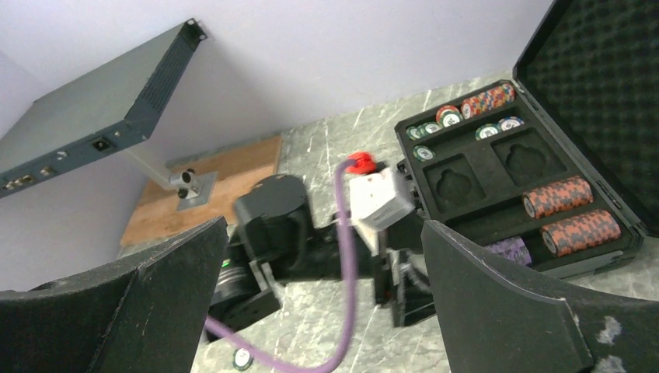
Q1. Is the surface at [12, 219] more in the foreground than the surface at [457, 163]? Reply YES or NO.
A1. NO

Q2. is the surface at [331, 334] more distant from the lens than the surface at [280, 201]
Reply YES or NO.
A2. YES

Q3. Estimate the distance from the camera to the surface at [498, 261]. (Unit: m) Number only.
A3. 0.096

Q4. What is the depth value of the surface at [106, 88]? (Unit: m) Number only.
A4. 0.584

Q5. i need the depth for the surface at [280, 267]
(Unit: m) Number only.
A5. 0.331

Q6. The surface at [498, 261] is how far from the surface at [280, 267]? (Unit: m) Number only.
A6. 0.262

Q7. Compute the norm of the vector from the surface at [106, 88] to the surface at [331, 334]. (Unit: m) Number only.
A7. 0.562

